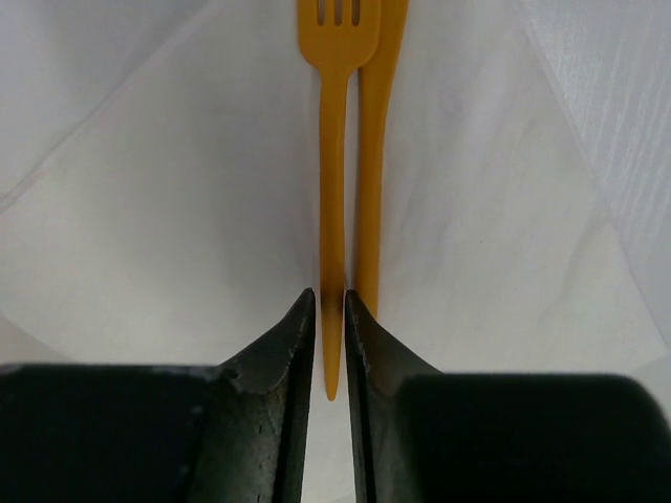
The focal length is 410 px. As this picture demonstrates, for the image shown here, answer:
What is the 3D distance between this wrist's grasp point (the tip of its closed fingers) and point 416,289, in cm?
3.3

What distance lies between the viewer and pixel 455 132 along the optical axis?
126mm

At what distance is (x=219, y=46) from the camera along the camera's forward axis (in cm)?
11.7

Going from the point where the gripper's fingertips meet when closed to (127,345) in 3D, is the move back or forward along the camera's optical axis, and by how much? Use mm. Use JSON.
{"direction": "forward", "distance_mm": 21}

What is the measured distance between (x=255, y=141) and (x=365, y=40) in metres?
0.044

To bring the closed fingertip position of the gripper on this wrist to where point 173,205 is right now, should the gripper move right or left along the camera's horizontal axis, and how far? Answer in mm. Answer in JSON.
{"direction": "left", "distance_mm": 53}

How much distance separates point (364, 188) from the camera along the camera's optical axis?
0.432 feet

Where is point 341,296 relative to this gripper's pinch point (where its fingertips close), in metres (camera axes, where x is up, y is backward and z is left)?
(0.001, -0.002, -0.004)

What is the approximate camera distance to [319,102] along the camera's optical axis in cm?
12.3

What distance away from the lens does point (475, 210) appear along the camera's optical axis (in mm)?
138

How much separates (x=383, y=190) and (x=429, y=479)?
0.358ft

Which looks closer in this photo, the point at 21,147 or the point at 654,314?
the point at 21,147

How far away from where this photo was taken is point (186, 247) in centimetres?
14.8

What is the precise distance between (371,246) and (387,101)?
1.86 inches

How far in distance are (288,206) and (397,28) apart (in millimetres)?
63

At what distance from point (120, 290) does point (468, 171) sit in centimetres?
13.5

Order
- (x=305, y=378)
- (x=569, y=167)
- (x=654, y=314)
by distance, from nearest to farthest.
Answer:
1. (x=305, y=378)
2. (x=569, y=167)
3. (x=654, y=314)

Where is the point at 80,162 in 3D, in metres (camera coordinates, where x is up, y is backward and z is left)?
(0.029, -0.134, 0.084)

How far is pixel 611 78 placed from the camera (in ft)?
0.387

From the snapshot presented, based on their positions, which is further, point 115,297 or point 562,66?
point 115,297

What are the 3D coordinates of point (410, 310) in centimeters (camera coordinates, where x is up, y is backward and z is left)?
(-2.3, -15.9, -2.8)

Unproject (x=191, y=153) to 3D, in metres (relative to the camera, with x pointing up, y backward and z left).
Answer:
(0.031, -0.131, 0.047)

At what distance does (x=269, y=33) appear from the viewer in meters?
0.115

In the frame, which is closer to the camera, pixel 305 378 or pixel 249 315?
pixel 305 378

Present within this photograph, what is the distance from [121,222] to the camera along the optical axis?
5.65 inches

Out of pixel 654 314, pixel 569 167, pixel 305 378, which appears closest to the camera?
pixel 305 378

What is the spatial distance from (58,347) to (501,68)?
0.198 m
